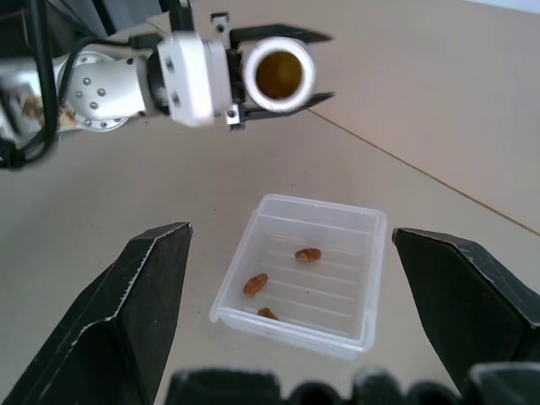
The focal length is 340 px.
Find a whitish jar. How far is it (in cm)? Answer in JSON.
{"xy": [278, 74], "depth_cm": 21.3}
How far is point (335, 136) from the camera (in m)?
0.391
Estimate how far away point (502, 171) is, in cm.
33.0
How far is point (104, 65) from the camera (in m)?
0.226
